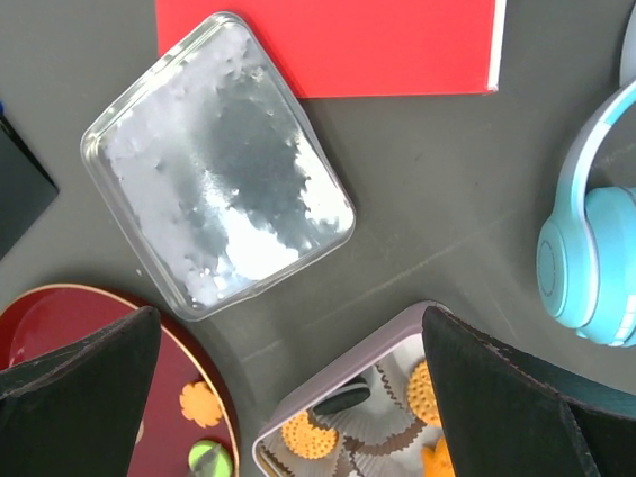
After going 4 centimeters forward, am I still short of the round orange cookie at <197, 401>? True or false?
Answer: True.
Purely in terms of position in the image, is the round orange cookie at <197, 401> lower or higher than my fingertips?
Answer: Lower.
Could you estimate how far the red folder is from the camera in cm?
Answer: About 28.2 centimeters.
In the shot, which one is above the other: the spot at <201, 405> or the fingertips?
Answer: The fingertips.
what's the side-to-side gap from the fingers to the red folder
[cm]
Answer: 2.9 centimeters right.
